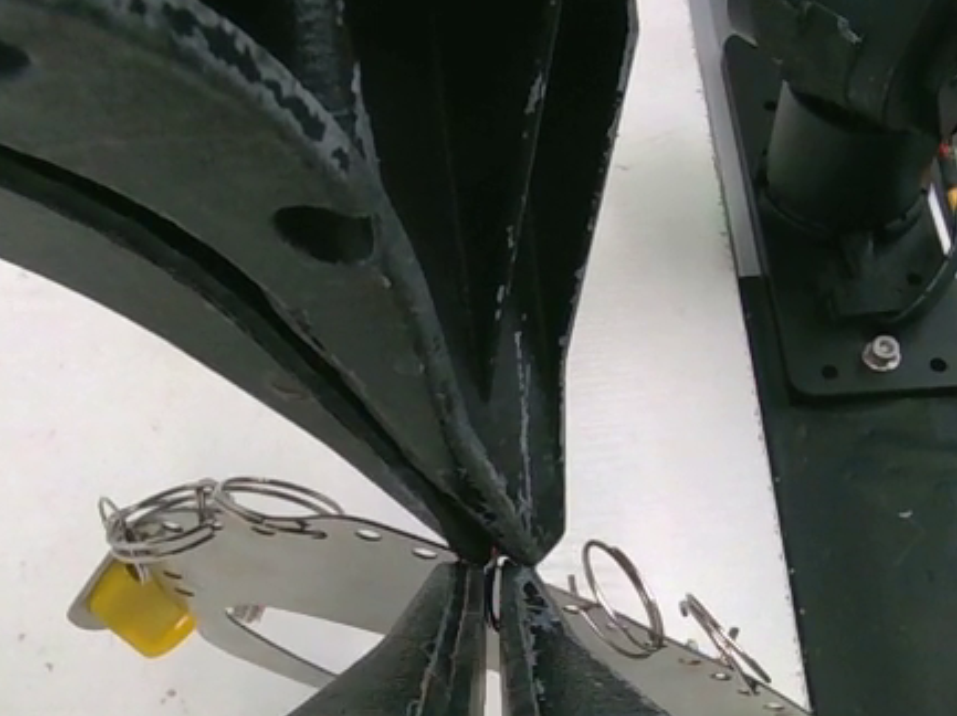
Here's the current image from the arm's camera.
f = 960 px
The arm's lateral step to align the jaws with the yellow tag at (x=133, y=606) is 73 millimeters to the left.
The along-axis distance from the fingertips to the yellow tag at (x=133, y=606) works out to 21 millimeters.
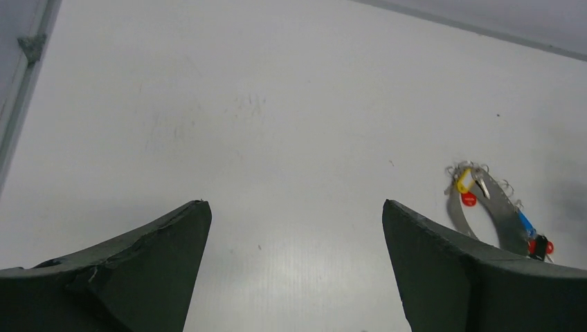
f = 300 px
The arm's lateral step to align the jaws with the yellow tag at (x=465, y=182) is 273 millimeters to the right.
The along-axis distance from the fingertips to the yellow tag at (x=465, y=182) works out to 213 millimeters.
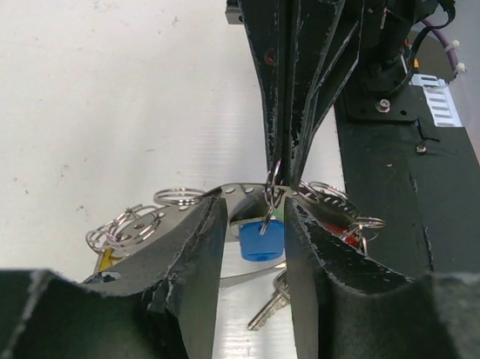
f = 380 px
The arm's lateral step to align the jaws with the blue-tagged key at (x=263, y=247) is 5 millimeters to the right.
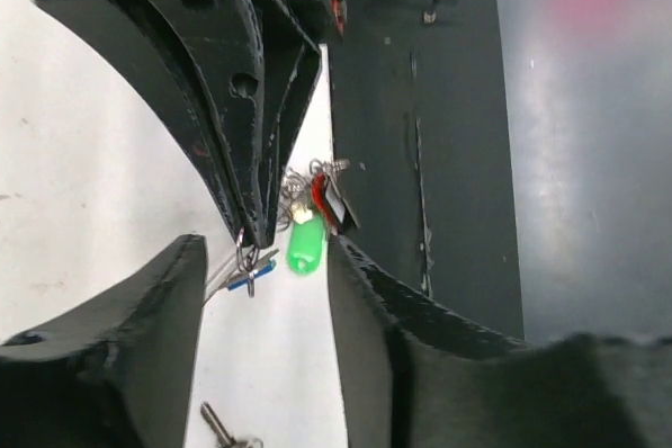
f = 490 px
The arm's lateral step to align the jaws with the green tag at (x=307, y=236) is 26 millimeters to the right.
